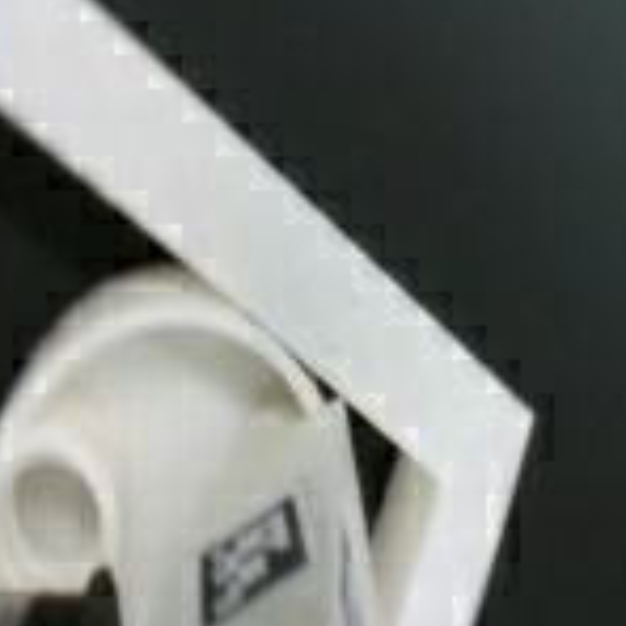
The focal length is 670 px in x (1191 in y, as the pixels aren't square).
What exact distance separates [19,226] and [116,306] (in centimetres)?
3.5

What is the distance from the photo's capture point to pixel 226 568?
13.4 cm

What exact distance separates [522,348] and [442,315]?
0.092 feet

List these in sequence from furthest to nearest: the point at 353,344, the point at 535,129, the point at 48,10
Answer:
the point at 535,129
the point at 353,344
the point at 48,10

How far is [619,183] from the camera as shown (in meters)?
0.207

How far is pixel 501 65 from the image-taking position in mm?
197

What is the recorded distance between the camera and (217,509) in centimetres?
15.2

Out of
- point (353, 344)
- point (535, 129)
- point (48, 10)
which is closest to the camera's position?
point (48, 10)

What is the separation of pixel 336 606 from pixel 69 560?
8.9 centimetres

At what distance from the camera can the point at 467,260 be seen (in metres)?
0.201

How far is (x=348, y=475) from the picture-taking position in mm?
153

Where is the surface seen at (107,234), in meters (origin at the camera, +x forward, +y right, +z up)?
(0.180, -0.054, 0.012)

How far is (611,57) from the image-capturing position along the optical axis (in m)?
0.203

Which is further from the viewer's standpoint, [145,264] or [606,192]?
[606,192]

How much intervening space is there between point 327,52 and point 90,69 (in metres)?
0.066

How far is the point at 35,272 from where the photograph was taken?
17.8cm

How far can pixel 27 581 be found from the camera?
6.72 inches

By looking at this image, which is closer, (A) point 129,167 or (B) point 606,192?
(A) point 129,167

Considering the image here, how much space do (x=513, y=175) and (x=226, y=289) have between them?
9.4 centimetres

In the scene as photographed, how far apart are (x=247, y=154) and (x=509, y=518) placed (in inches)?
4.40

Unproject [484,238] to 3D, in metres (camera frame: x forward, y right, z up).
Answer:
(0.201, 0.052, 0.013)

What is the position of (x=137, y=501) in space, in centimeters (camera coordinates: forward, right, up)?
(18.2, -4.6, -2.8)

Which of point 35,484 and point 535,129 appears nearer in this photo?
point 35,484
